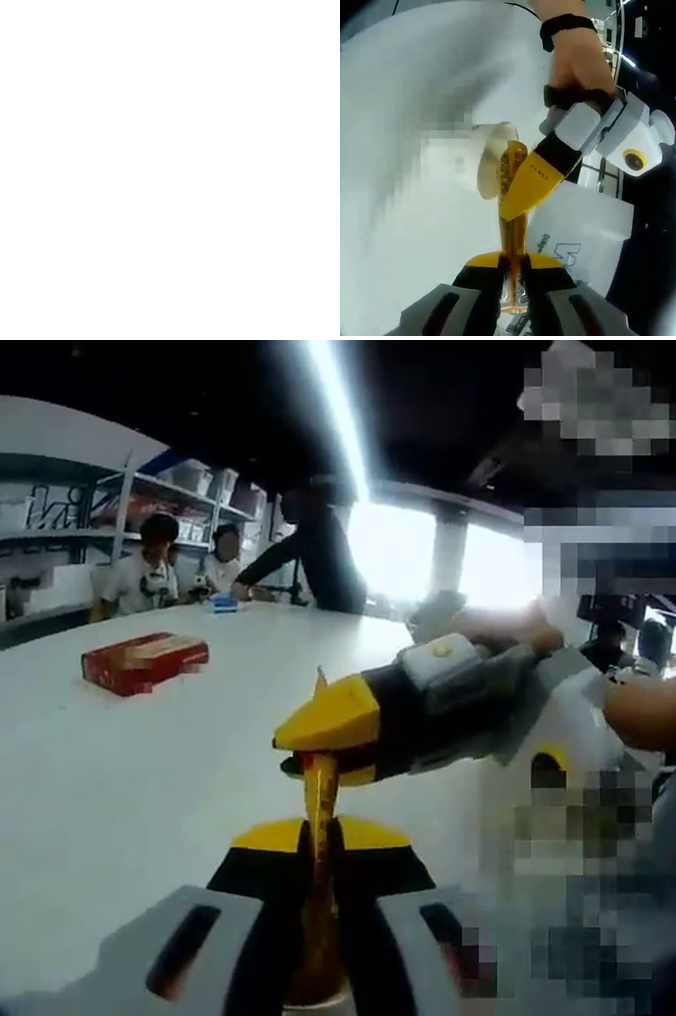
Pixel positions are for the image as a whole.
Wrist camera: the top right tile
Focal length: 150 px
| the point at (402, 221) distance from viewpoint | 11.3 cm. |
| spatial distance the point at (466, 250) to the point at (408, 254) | 14.4 cm. |
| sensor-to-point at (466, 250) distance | 24.7 cm. |
